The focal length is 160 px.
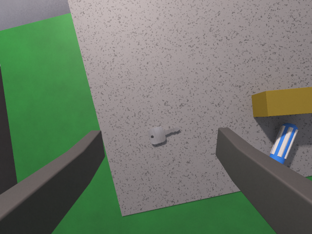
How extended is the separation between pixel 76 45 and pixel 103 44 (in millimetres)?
42

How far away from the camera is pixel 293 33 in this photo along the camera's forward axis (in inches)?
7.98

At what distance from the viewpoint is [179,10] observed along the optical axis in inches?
8.57

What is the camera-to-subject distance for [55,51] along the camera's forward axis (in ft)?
0.776

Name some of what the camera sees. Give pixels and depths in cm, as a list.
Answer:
- key (160, 134): 21.4 cm
- block (282, 102): 17.3 cm
- screwdriver (284, 142): 18.8 cm

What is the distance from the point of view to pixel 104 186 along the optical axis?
0.742 feet

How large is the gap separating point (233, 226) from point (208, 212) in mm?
36

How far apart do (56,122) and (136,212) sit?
0.174 metres

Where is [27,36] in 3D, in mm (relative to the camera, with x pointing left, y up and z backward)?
(195, 122, -241)

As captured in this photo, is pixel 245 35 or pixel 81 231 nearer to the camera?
pixel 245 35

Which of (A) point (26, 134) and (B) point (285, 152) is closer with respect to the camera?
(B) point (285, 152)

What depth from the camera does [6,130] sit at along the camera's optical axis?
14.25 inches

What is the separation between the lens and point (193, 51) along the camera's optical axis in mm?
215

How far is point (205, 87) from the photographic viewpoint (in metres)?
0.213

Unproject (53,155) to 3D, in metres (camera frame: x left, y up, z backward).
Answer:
(0.151, -0.057, -0.234)

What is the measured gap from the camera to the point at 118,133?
0.735 feet

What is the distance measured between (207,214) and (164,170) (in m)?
0.082
